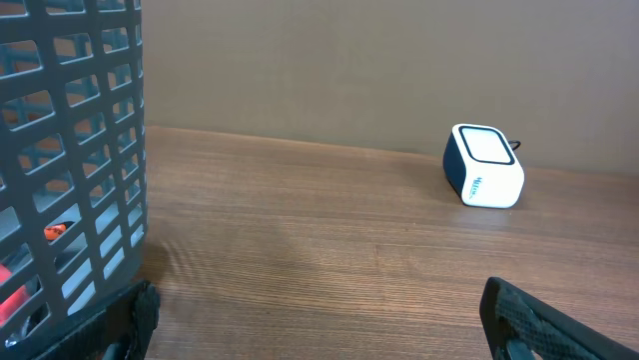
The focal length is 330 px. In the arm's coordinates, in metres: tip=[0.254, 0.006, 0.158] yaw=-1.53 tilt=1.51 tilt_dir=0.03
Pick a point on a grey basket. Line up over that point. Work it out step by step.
Grey basket: pixel (74, 181)
Where the gripper would land: below the picture
Error right in the picture ≈ -0.136 m
Error up in the picture ≈ 0.094 m
Picture right, in the arm's axes = (cos(yaw), sin(yaw)) = (cos(-1.53), sin(-1.53)) = (0.041, -0.999)
Picture up, in the arm's axes = (-sin(yaw), cos(yaw)) = (0.999, 0.041)
Move = error right * picture right + error up * picture up = -0.136 * (0.041, -0.999) + 0.094 * (0.999, 0.041) = (0.088, 0.140) m
Goal = tip + move = (0.254, 0.006) + (0.088, 0.140) = (0.342, 0.146) m
Length of the move = sqrt(0.088^2 + 0.140^2) = 0.165 m
Lined up before moving (within 0.02 m)? 0.165 >= 0.02, so no
